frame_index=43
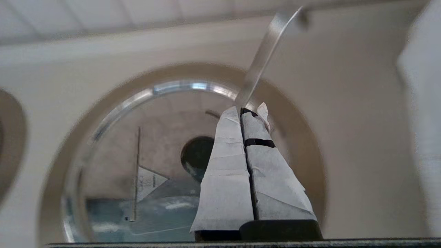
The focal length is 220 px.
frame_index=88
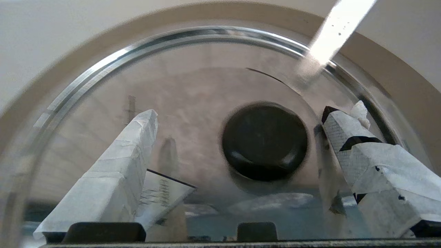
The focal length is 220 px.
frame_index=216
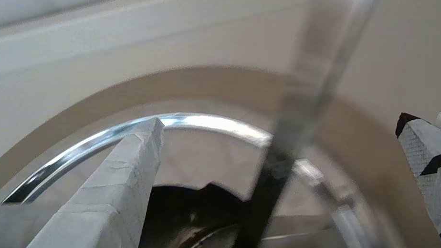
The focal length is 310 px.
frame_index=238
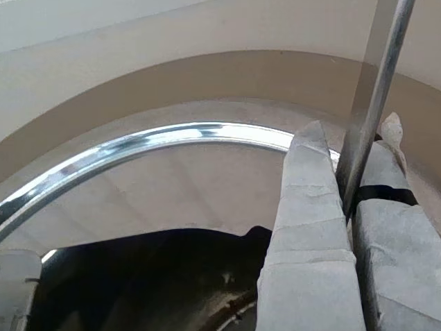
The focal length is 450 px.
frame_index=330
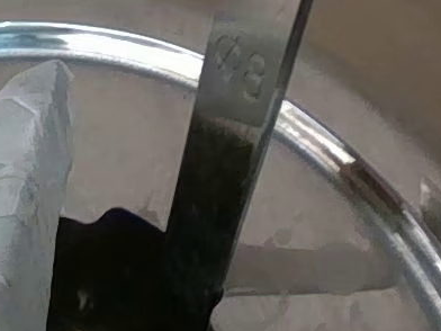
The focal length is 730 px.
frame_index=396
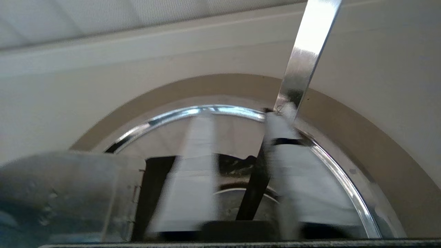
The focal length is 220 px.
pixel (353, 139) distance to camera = 155 millimetres
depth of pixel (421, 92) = 164 millimetres
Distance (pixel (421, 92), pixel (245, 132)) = 134 millimetres
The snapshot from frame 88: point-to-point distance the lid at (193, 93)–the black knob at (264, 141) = 70 millimetres
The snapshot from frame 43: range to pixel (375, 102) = 260 millimetres
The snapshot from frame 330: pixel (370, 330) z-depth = 126 millimetres
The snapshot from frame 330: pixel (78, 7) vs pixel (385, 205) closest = pixel (385, 205)
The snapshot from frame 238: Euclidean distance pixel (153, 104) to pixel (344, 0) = 94 millimetres
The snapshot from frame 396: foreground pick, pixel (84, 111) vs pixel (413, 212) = pixel (413, 212)
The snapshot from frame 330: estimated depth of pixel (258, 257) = 136 millimetres
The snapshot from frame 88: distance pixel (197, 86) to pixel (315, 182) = 100 millimetres
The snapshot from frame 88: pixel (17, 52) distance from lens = 191 millimetres
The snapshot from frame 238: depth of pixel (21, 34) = 248 millimetres
